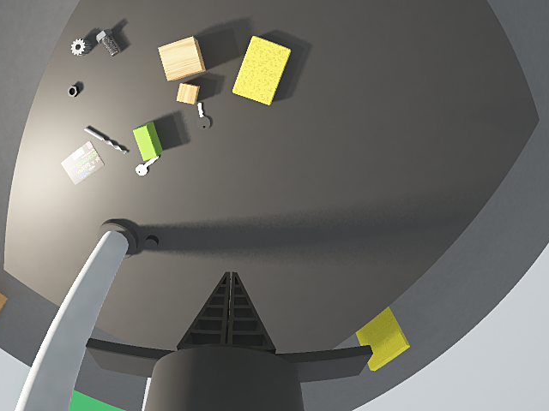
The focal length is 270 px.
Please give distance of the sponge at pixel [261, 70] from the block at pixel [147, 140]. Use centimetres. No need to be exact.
21cm
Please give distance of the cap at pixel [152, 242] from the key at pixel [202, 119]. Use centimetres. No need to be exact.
26cm
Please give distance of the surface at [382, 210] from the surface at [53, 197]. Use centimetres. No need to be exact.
70cm
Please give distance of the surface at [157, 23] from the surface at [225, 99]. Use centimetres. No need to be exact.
17cm
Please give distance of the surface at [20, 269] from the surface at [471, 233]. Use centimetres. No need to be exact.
290cm
